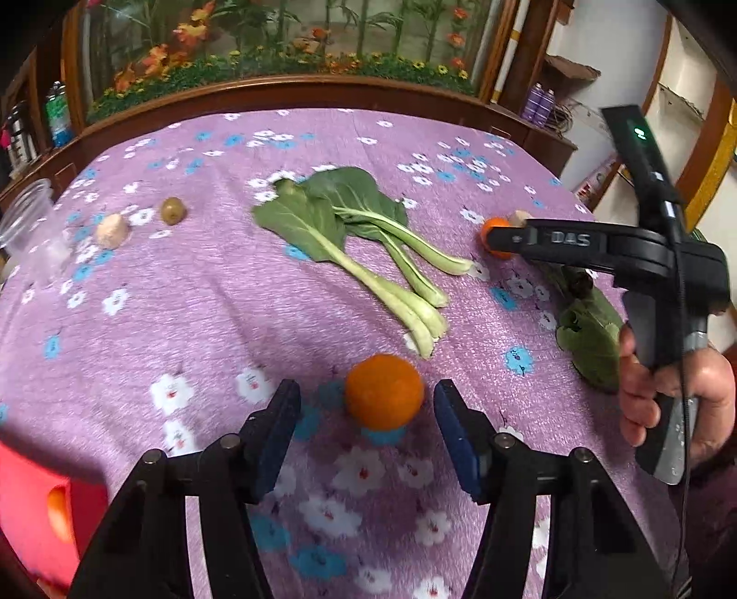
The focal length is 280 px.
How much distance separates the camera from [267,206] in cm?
19.2

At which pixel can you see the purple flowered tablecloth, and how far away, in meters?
[193, 295], 0.155 meters

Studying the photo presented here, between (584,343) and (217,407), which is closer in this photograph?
(217,407)

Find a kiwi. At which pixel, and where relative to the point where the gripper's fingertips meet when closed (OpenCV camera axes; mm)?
(173, 209), offset (-161, -118, 54)

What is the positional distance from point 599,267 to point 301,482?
0.179 m

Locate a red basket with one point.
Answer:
(42, 502)

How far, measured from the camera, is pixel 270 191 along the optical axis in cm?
23.0

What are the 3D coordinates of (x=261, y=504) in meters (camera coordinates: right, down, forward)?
(-0.047, 0.087, 0.099)

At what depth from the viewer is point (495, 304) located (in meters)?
0.189

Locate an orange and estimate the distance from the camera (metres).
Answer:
[384,392], 0.114 metres

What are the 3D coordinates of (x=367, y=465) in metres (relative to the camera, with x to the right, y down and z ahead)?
(0.000, 0.072, 0.117)

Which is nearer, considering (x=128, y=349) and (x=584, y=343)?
(x=128, y=349)

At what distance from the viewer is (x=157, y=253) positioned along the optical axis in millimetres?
171

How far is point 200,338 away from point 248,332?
0.096 feet

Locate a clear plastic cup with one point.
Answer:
(27, 226)

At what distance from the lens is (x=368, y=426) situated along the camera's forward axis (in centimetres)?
12.0

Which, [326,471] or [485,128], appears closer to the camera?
[326,471]

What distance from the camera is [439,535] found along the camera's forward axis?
0.100 metres

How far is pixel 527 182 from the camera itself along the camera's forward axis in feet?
1.170

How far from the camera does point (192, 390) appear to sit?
122mm

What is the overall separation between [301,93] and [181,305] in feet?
3.386

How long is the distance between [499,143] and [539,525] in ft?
1.899
